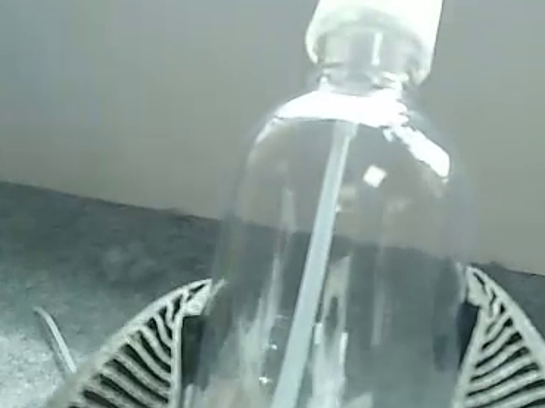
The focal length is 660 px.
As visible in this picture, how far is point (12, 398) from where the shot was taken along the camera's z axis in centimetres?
36.4

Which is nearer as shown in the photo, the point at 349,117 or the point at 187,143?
the point at 349,117

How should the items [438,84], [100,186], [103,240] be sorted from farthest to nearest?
[100,186] → [103,240] → [438,84]

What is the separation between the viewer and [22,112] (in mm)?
556

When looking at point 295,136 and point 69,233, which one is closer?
point 295,136

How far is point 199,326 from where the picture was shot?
0.423 feet

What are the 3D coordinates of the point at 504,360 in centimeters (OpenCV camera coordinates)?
(4.0, 2.7, 11.3)

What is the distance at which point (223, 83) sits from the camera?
48.0cm

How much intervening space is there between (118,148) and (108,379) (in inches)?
17.51

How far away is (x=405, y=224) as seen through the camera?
125 mm

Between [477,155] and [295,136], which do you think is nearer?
[295,136]

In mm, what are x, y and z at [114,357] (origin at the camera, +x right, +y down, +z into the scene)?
(-26, 25, 113)

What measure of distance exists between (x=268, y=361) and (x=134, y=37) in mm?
411

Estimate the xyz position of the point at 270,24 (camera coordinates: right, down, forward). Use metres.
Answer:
(-0.002, -0.123, 0.448)

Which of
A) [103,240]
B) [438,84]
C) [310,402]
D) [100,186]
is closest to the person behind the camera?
[310,402]

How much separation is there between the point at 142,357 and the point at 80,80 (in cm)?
44.4

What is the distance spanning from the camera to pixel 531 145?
0.418 meters

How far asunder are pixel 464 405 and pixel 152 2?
0.421 metres

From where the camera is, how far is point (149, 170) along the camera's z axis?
53.6cm

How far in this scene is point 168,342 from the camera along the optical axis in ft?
0.392

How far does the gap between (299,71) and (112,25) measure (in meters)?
0.146

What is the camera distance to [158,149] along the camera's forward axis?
0.524 m

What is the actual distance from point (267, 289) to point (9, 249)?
1.362 ft
